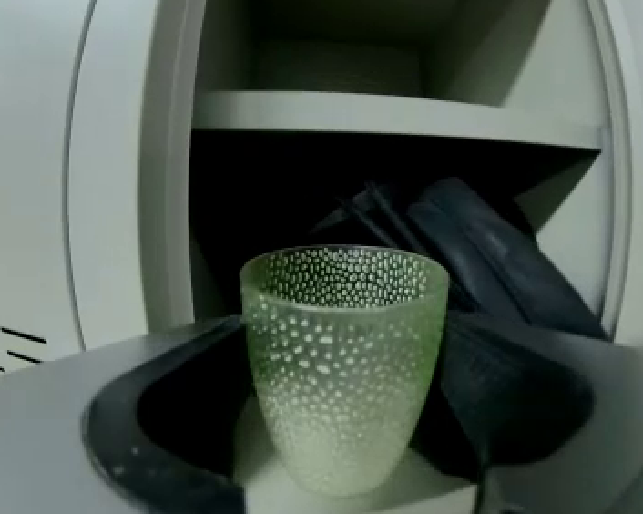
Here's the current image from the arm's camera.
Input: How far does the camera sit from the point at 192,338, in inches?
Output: 3.0
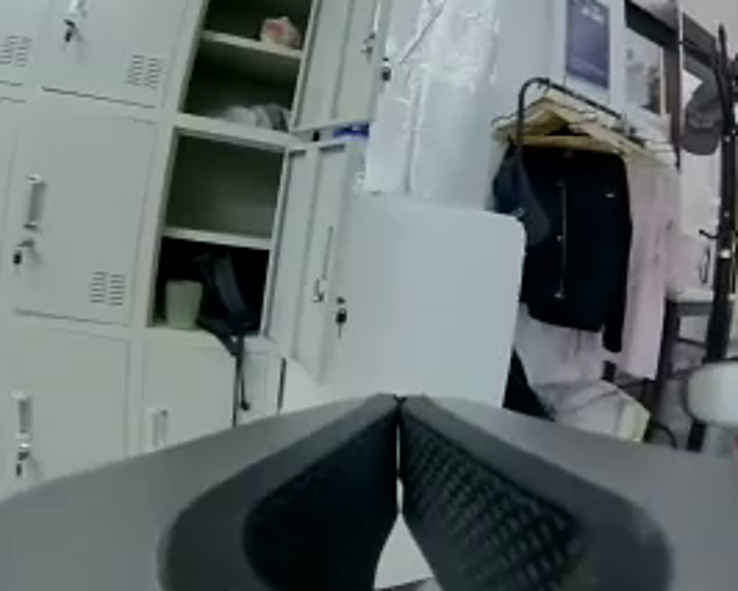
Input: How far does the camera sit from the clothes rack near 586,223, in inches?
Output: 55.4
